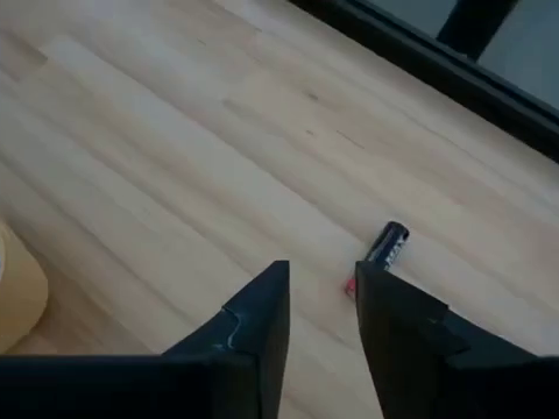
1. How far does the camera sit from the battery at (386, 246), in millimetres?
206 millimetres
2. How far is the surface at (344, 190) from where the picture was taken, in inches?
9.2 inches
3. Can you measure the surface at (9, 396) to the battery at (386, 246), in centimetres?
19.0 centimetres
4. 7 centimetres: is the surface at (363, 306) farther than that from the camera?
yes
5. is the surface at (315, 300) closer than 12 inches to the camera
yes
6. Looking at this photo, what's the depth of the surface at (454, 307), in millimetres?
208 millimetres
